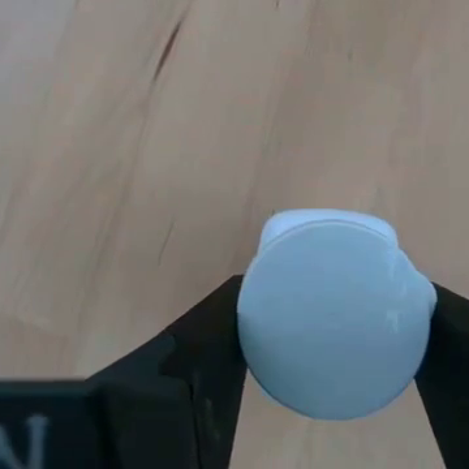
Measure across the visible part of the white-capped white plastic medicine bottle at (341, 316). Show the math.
Actual size ~ 3.8 cm
Edges: (240, 295), (428, 334)
Size in the image = sqrt((428 - 240)**2 + (334 - 295)**2) = 192 px
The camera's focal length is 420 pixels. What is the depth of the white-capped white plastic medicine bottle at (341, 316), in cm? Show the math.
Distance = focal length * actual size / size in the image = 420 * 3.8 / 192 = 8.3 cm
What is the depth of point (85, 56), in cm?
17.3
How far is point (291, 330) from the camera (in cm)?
8.4
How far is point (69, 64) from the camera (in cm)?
17.3
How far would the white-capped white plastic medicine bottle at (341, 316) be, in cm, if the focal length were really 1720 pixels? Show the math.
Distance = focal length * actual size / size in the image = 1720 * 3.8 / 192 = 34.0 cm
